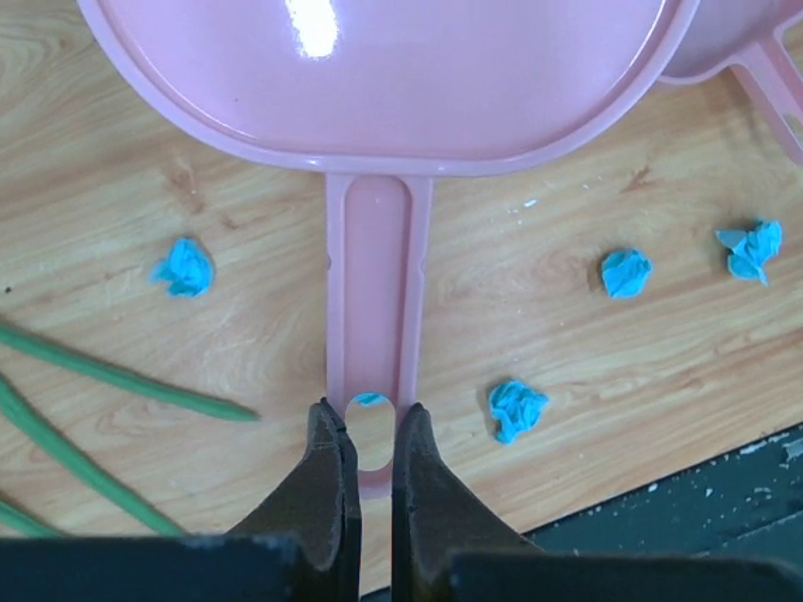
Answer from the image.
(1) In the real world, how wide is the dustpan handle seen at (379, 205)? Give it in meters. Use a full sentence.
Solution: The real-world width of the dustpan handle seen at (379, 205) is close to 0.021 m.
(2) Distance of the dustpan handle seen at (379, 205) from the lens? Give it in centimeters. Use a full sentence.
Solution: The depth of the dustpan handle seen at (379, 205) is 12.3 cm.
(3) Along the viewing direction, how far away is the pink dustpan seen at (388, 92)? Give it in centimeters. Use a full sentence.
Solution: Measured from the camera, the pink dustpan seen at (388, 92) is 11.2 cm away.
